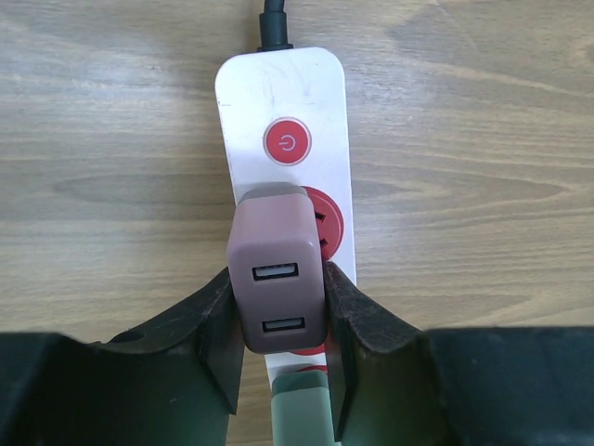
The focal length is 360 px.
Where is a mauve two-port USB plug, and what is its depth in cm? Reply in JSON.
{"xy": [277, 280], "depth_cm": 10.6}
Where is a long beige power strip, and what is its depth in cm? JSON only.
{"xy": [286, 111], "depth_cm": 12.2}
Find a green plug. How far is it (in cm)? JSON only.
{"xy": [299, 411], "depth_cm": 14.7}
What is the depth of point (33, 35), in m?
0.131
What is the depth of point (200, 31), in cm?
14.2
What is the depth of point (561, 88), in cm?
18.6
